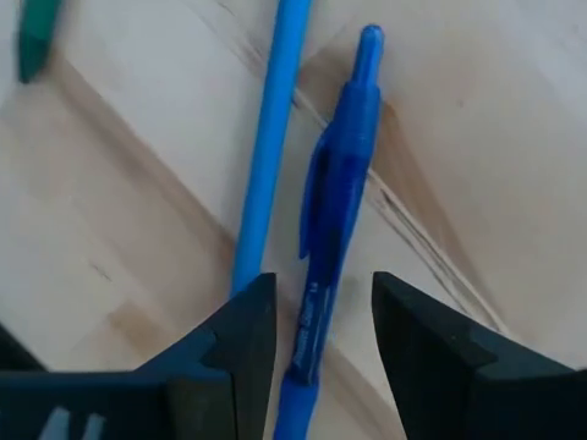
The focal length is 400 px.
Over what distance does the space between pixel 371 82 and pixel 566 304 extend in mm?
81

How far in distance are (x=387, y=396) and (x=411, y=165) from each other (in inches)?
2.94

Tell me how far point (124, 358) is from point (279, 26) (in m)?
0.122

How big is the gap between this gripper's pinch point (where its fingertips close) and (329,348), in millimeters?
28

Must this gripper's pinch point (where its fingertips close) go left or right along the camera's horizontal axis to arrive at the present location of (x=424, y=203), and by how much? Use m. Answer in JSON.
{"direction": "right", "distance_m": 0.026}

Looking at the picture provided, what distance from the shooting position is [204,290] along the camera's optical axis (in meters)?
0.128

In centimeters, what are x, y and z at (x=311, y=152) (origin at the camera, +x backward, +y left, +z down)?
(-10.9, -0.5, -1.9)

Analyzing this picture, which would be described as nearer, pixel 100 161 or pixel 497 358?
pixel 497 358

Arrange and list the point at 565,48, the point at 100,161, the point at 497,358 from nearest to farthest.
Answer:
the point at 497,358, the point at 565,48, the point at 100,161

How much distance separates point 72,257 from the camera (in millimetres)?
134

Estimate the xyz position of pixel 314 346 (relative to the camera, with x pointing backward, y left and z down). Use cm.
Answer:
(-11.8, -0.6, 3.8)

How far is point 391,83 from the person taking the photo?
0.101 metres

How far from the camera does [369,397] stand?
0.129 metres

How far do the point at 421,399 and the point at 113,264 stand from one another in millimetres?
103

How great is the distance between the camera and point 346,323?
0.123 metres

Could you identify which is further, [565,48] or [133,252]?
[133,252]

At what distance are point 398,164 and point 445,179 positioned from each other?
1.3 cm

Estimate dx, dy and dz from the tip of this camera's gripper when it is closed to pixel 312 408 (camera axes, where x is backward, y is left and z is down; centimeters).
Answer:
(-1.7, 0.4, 4.1)

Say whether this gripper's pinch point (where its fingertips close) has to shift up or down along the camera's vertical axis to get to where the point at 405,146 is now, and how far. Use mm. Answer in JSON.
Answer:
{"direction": "up", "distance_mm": 39}

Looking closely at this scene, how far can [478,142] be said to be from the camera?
102 millimetres

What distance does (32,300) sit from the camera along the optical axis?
0.142 m

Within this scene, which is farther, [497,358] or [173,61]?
[173,61]

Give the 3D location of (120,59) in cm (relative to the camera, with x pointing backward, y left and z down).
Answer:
(-11.2, 4.9, -4.5)

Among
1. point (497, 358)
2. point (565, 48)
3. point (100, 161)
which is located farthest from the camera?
point (100, 161)

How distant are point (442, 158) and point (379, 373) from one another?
2.73 inches

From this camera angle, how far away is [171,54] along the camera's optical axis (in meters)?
0.109

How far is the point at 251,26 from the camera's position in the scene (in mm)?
103
